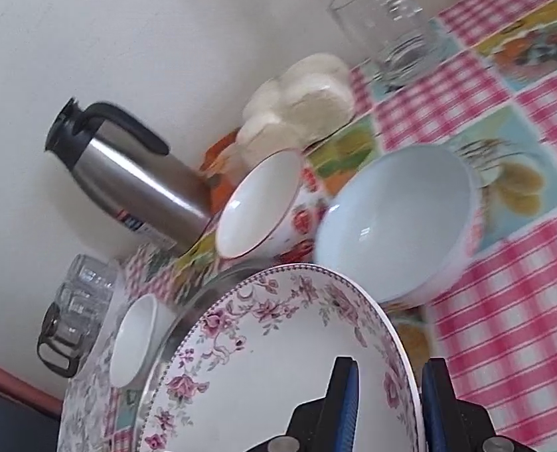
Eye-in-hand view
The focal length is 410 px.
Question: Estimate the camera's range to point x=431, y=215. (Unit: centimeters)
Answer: Roughly 24.8 centimeters.

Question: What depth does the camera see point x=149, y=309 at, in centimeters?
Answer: Roughly 46.9 centimeters.

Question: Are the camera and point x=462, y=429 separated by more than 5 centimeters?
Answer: Yes.

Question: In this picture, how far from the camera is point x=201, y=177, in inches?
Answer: Roughly 24.2 inches.

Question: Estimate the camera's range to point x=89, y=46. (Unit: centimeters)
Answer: Roughly 56.5 centimeters.

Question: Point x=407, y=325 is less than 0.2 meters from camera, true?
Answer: No.

